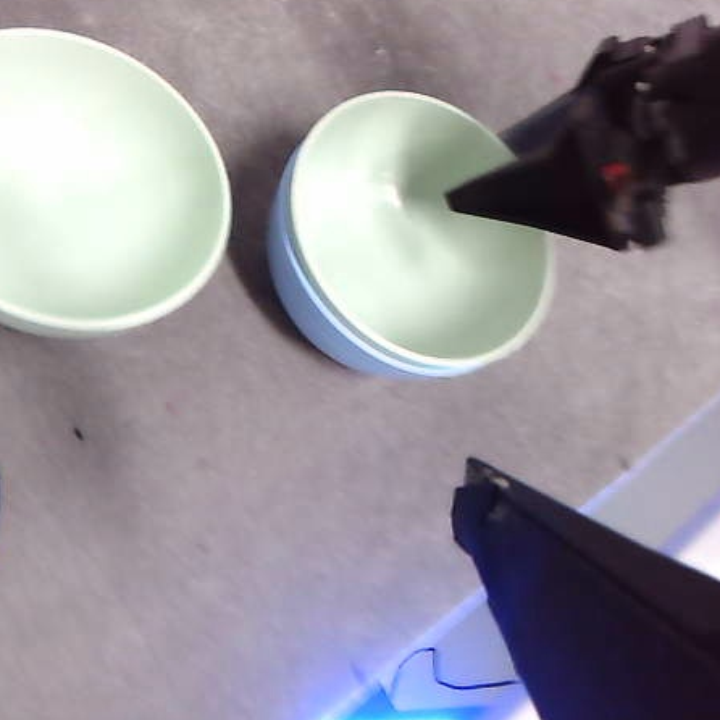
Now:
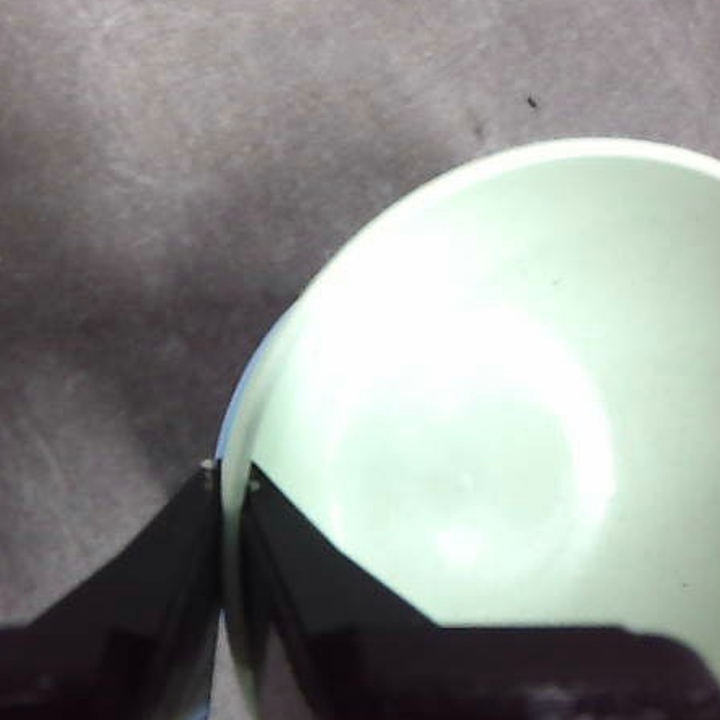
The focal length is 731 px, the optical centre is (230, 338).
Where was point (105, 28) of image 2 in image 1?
[195, 30]
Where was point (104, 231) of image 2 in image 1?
hidden
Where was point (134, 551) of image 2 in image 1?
on the gripper
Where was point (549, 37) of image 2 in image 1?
[417, 85]
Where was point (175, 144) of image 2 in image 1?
[229, 91]
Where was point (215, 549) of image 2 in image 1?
on the gripper
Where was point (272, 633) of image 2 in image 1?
on the gripper
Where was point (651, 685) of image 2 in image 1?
on the gripper
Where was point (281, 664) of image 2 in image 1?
on the gripper
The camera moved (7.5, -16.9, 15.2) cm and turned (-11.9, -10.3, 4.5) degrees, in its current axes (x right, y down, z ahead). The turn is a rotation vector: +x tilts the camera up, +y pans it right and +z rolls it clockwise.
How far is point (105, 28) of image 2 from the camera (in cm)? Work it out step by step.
Match in image 1: (195, 30)
Lens distortion: small
With the camera's turn undone = (195, 30) rotated by (11.9, 10.3, -4.5) degrees = (297, -172)
Shift in y = -172 - 28 = -200 px
Pixels from centre = -172 - 338 = -510 px
Depth = (focal length · move down - pixels from centre · move ahead) / shift = (731 · (-16.9) - (-510) · 15.2) / (-200) = (-12353.9 - (-7752)) / (-200) = -4601.9 / (-200) = 23.0 cm
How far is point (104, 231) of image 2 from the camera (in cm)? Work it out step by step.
Match in image 1: hidden, so can't triangulate
Estimated depth ≈ 21.8 cm
